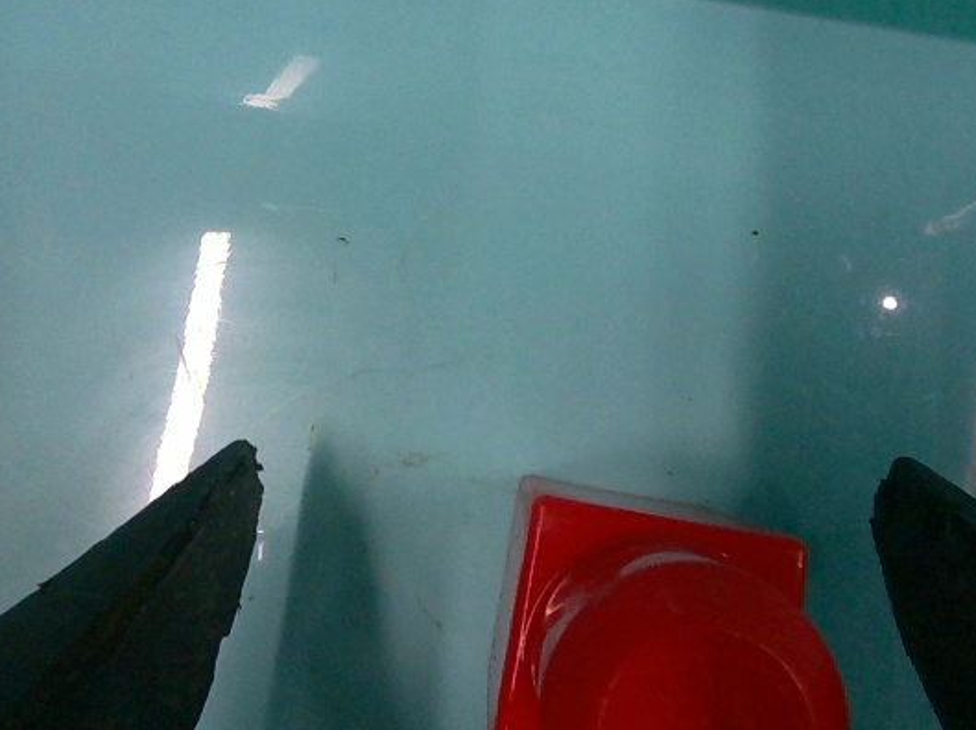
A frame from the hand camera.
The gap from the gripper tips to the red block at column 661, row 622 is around 0.033 m.
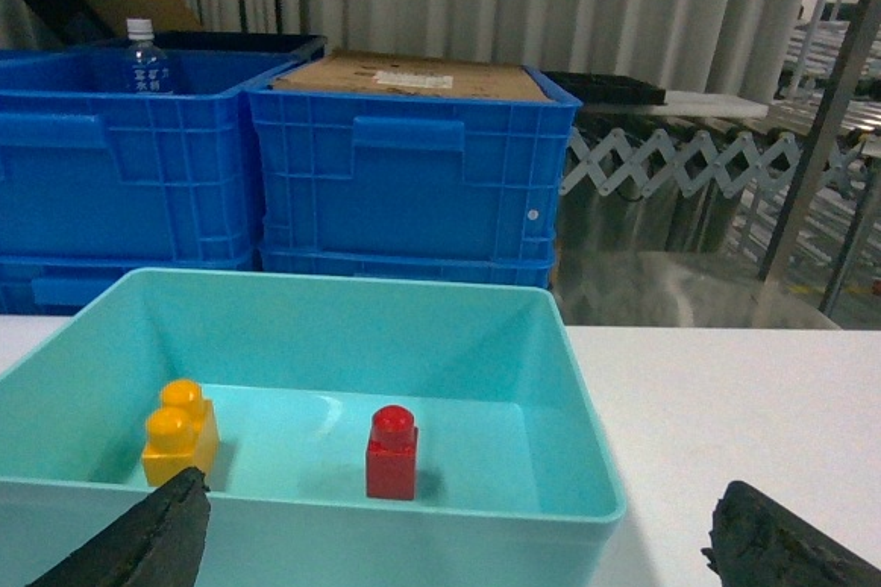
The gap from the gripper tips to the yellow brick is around 0.291 m.
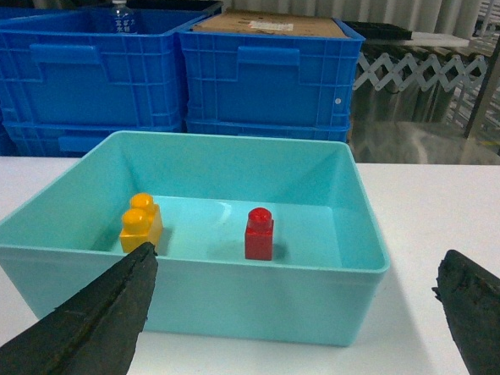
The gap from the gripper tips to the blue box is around 0.174 m.
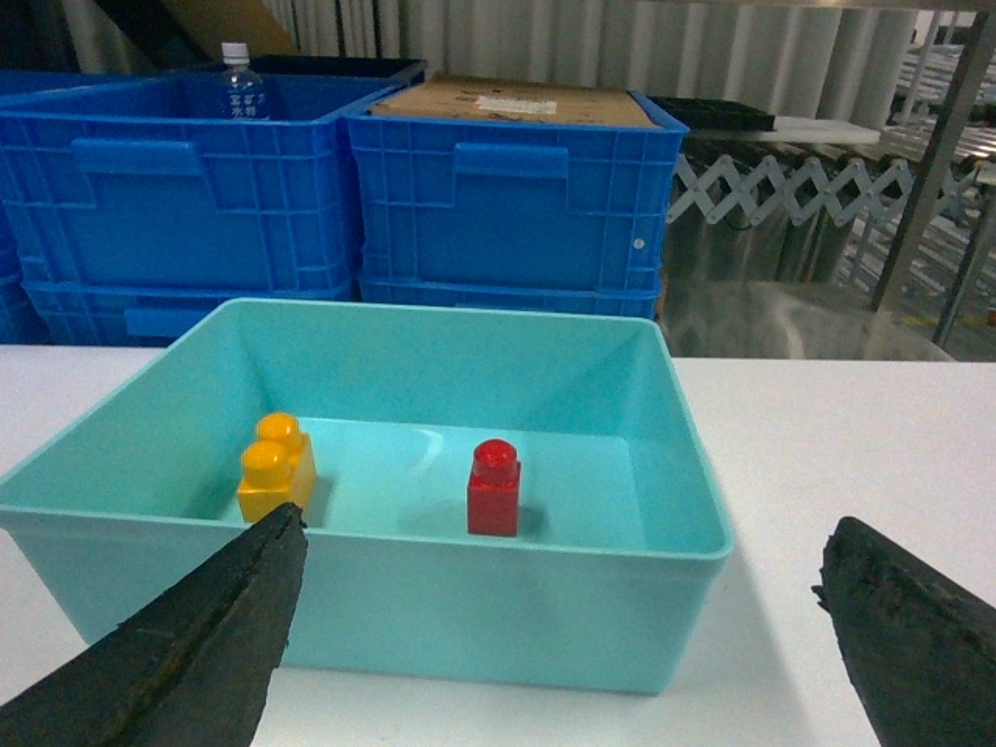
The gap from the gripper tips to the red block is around 0.265 m.
